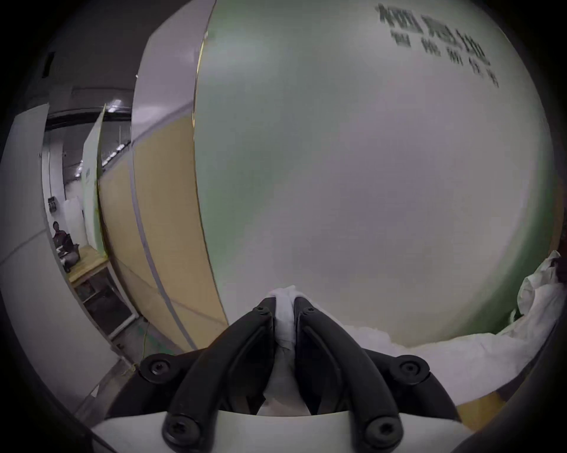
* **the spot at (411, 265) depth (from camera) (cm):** 23.3
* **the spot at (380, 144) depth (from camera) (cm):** 19.9
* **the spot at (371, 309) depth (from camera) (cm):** 28.4
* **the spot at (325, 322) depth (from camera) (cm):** 7.5
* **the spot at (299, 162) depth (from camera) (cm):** 24.7
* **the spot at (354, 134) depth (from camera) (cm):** 20.8
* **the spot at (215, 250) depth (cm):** 36.6
